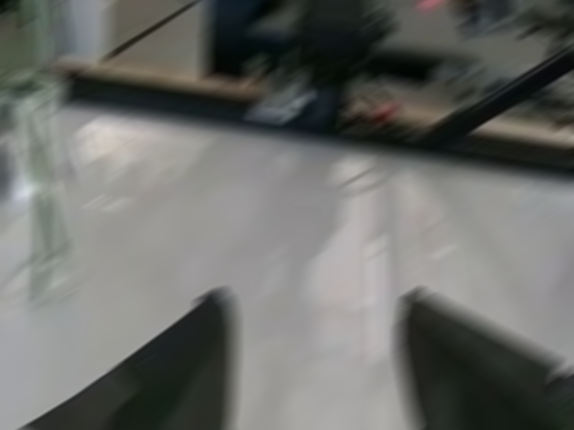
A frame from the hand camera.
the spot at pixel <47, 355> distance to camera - 352 mm.
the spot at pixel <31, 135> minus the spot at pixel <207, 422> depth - 265 mm.
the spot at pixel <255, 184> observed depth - 579 mm.
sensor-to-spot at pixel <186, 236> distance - 486 mm.
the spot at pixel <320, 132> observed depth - 692 mm.
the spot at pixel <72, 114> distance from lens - 675 mm.
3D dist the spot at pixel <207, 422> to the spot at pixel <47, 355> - 309 mm.
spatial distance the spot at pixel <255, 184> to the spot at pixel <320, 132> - 149 mm.
